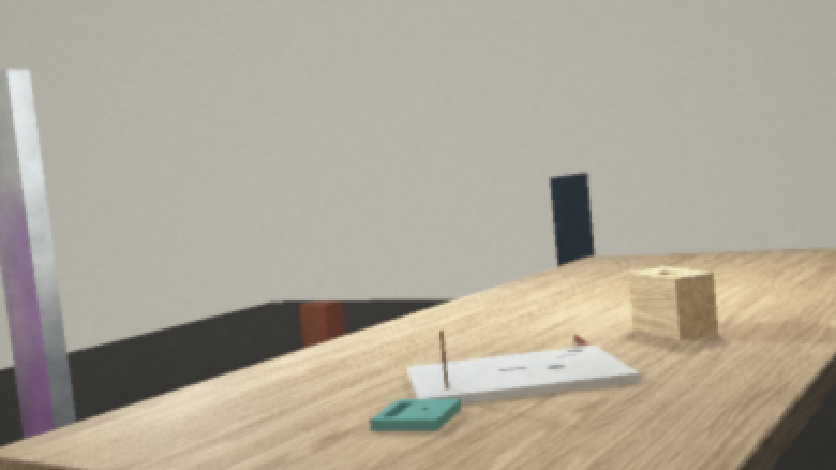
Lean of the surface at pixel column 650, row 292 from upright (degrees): 0
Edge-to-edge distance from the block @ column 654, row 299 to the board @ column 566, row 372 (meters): 0.105
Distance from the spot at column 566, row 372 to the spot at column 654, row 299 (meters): 0.239
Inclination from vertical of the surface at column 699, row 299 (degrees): 0
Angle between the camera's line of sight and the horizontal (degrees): 4
